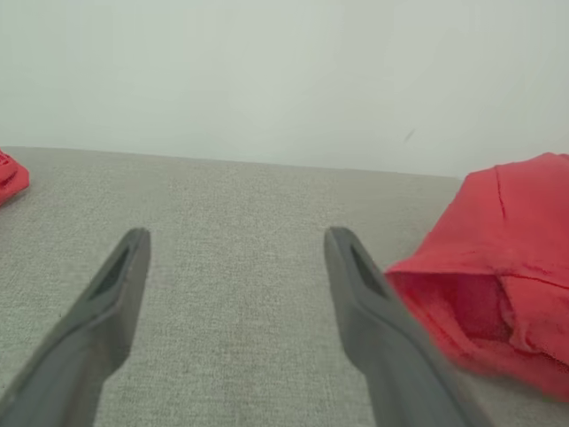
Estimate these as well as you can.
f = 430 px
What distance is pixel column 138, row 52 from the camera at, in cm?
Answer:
Roughly 54.7 cm
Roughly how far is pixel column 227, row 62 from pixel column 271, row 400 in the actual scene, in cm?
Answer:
Roughly 47.1 cm
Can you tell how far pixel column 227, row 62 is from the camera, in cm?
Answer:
Roughly 56.8 cm
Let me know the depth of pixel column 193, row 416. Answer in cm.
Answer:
Roughly 19.3 cm
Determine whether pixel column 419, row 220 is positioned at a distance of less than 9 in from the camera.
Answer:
No
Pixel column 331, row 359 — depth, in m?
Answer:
Roughly 0.232 m
